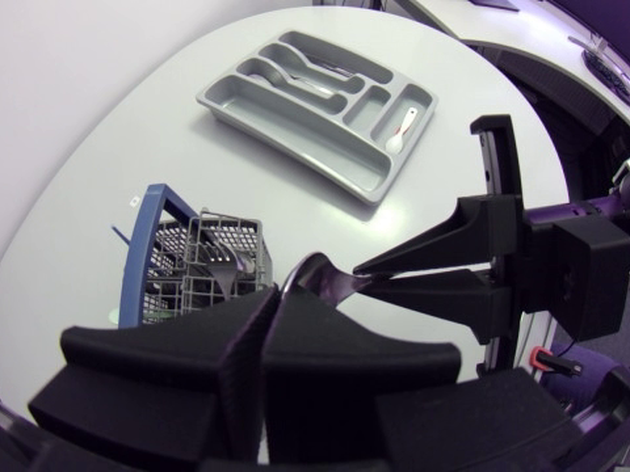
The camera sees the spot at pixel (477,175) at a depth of forty-six centimetres.
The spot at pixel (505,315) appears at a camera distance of thirteen centimetres.
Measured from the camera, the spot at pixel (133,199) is forty-four centimetres away.
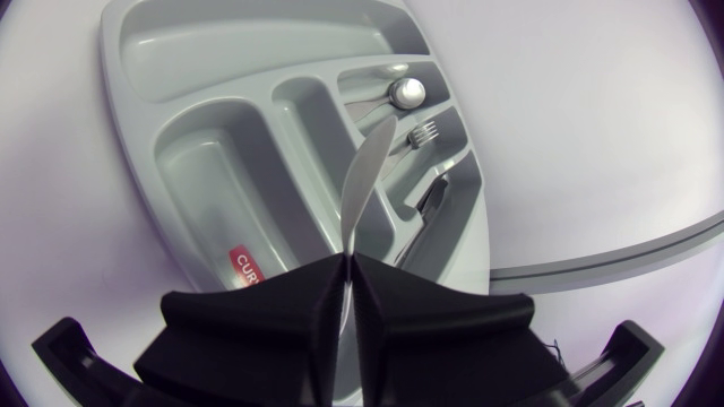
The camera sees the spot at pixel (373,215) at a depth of seventeen centimetres.
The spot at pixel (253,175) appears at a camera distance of fourteen centimetres.
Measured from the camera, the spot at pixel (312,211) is thirteen centimetres away.
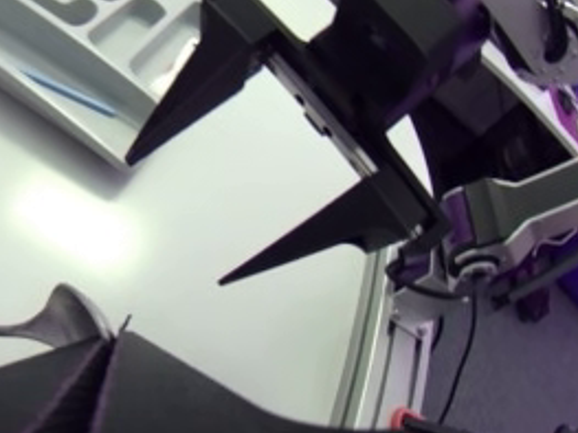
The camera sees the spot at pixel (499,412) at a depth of one hundred seventy-nine centimetres.
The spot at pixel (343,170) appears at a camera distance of sixty-one centimetres.
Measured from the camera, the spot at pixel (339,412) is forty-three centimetres away.
